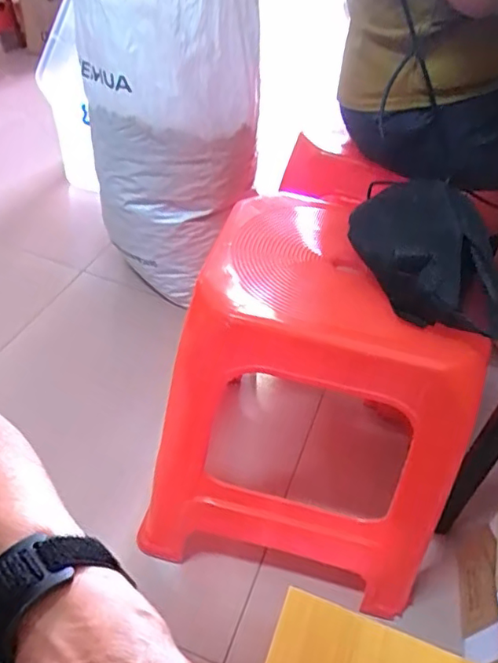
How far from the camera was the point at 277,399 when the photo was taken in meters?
1.086

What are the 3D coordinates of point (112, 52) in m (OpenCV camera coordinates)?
(-0.209, -0.428, 0.856)

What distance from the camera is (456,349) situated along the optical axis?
0.562 metres

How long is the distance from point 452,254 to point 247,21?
20.96 inches

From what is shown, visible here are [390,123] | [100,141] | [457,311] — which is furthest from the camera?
[100,141]

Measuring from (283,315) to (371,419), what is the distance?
0.499 m

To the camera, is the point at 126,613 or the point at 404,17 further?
the point at 404,17

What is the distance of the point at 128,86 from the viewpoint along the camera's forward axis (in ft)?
2.873

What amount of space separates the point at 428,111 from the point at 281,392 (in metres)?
0.573

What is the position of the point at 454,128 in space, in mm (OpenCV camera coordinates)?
(263, -261, 705)

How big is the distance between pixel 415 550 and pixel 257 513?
0.653 feet

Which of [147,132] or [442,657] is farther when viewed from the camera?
[147,132]

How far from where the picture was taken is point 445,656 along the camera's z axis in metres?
0.322

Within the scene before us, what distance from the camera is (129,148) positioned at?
94.0cm

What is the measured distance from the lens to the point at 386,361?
0.552m

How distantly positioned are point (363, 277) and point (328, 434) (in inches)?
20.10

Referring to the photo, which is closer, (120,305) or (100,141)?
(100,141)

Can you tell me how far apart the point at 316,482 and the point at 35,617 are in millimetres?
905

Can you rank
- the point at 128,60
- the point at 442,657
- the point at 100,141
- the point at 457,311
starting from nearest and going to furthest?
the point at 442,657 < the point at 457,311 < the point at 128,60 < the point at 100,141

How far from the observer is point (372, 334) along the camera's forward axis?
0.567 m

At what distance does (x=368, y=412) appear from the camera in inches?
40.04

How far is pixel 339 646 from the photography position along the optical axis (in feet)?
1.066

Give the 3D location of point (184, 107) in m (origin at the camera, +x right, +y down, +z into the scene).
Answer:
(-0.102, -0.359, 0.892)
